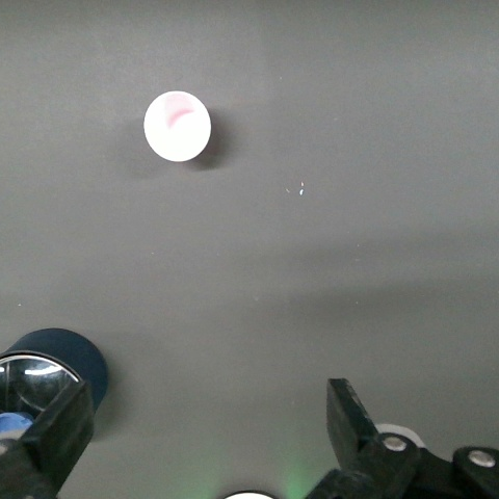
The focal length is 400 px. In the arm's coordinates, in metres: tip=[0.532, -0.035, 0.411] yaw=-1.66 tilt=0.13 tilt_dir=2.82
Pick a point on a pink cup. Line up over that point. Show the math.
Pink cup: at (178, 127)
Spot straight below the gripper: (237, 234)
Error right in the image ≈ -0.068 m
Error up in the image ≈ 0.143 m
Image right, in the arm's axes = (cos(yaw), sin(yaw)) = (cos(-1.66), sin(-1.66)) = (-0.089, -0.996)
Image up, in the arm's axes = (-sin(yaw), cos(yaw)) = (0.996, -0.089)
Move = error right * image right + error up * image up = -0.068 * (-0.089, -0.996) + 0.143 * (0.996, -0.089) = (0.148, 0.055) m
New position = tip + move = (0.532, -0.035) + (0.148, 0.055) = (0.680, 0.020) m
Distance to move = sqrt(0.148^2 + 0.055^2) = 0.158 m
Already lined up (within 0.02 m)? 0.158 >= 0.02, so no
